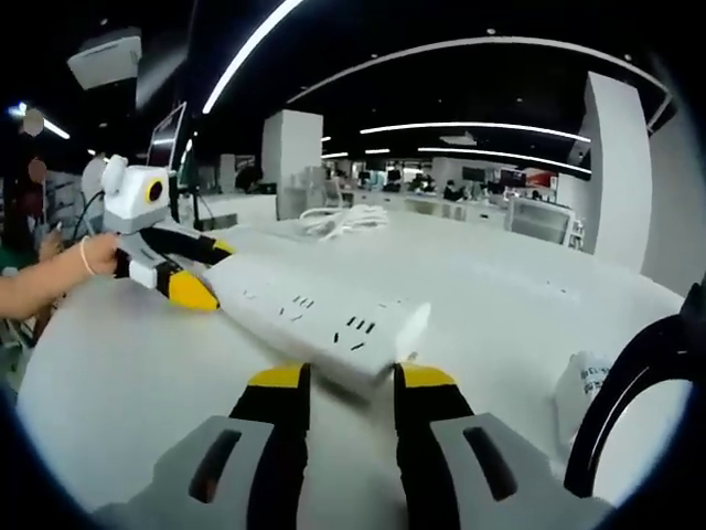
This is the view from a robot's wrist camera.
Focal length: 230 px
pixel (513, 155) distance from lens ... 3.68 m
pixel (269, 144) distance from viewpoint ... 4.10 m
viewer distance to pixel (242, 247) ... 0.39 m
